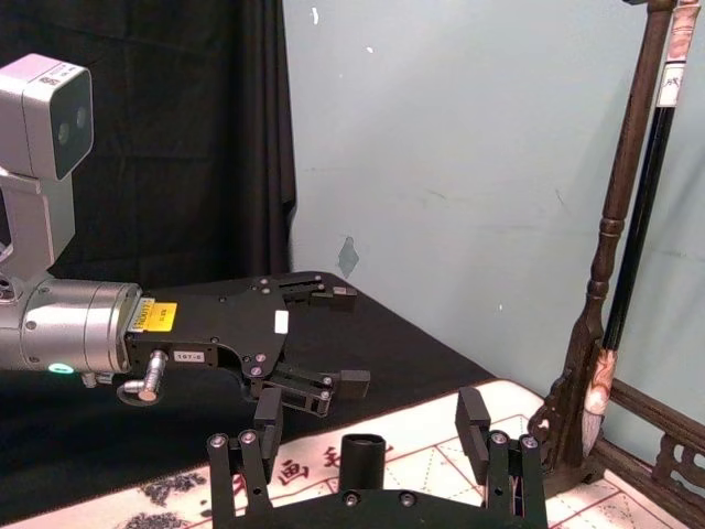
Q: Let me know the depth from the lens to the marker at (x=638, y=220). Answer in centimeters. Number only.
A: 23.0
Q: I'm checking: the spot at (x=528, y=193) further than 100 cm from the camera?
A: nope
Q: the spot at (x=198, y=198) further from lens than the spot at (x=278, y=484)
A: yep
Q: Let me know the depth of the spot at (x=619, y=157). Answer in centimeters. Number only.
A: 24.8
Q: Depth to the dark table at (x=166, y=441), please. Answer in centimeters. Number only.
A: 35.3
